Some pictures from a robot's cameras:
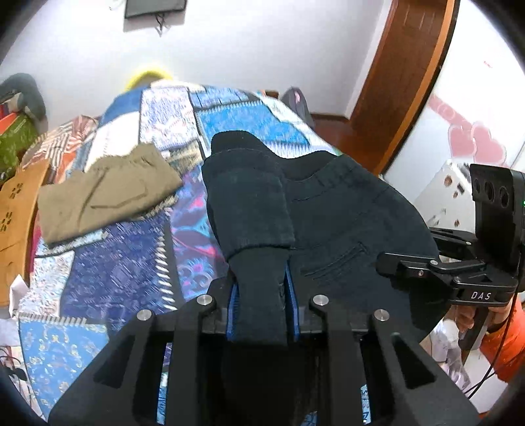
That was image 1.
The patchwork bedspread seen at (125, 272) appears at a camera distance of two hundred thirty-two millimetres.
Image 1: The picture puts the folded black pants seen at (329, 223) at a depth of one hundred sixty-nine millimetres.
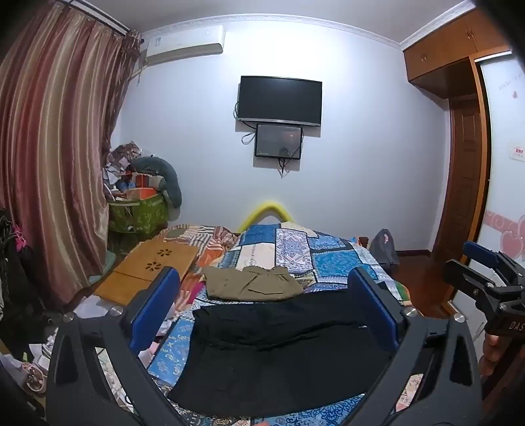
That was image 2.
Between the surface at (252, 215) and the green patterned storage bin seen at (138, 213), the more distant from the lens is the surface at (252, 215).
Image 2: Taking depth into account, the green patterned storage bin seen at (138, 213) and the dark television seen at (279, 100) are one thousand five hundred thirty-nine millimetres apart.
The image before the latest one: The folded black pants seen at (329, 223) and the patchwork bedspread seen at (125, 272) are two hundred seventy-four millimetres apart.
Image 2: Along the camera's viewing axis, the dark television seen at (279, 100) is one thousand five hundred sixty-nine millimetres out.
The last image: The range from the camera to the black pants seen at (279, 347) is three hundred eighty-seven millimetres.
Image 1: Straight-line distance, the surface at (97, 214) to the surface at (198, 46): one thousand three hundred eighty-eight millimetres.
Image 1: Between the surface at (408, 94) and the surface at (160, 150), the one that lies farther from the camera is the surface at (408, 94).
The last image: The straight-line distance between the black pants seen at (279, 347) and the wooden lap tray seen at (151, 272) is six hundred thirty-nine millimetres.
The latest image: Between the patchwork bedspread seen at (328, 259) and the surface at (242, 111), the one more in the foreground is the patchwork bedspread seen at (328, 259).
